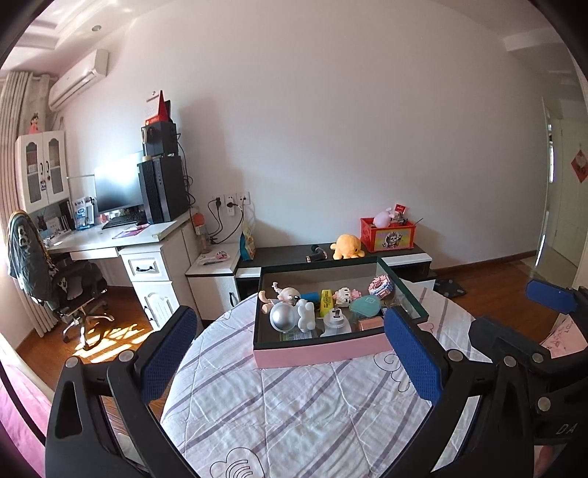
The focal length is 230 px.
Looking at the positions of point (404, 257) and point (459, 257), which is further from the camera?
point (459, 257)

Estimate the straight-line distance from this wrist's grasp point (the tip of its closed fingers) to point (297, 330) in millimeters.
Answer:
230

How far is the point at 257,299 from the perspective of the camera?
0.39 metres

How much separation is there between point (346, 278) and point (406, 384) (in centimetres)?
30.5

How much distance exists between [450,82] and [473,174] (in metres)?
0.80

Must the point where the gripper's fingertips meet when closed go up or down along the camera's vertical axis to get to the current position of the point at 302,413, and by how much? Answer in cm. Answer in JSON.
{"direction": "down", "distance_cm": 18.8}

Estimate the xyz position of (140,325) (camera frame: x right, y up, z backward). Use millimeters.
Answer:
(-1105, -626, -1346)

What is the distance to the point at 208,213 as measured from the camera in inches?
57.28

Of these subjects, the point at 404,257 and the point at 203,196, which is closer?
the point at 404,257

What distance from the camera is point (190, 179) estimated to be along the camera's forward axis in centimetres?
138.8

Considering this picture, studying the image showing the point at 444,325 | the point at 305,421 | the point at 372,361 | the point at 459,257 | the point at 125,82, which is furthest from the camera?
the point at 459,257

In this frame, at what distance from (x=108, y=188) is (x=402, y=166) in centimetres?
211.0

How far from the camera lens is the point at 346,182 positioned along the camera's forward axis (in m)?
1.41

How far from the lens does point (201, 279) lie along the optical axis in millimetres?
1217

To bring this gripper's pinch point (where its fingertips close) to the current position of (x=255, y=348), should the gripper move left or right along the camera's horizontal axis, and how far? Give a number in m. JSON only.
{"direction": "left", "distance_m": 0.047}

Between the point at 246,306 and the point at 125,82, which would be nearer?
the point at 246,306

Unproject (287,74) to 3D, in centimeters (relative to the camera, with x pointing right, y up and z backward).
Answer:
(-0.9, 107.4, -116.8)

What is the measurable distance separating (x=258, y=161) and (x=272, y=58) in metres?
0.73

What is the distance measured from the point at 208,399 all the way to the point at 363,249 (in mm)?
1300

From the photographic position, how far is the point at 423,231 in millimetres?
1530

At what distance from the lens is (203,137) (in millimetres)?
1297

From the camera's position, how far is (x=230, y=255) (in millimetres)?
1359

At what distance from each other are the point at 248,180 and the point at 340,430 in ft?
4.57

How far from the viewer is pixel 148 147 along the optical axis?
103.2 cm

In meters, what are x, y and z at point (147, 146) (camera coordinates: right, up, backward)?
(-0.809, 0.547, -1.025)

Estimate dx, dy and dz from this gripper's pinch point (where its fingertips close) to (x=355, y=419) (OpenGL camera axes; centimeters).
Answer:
(8.5, -19.1, -8.2)

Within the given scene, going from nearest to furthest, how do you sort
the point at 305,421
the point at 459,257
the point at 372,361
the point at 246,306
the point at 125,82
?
the point at 305,421 → the point at 372,361 → the point at 246,306 → the point at 125,82 → the point at 459,257
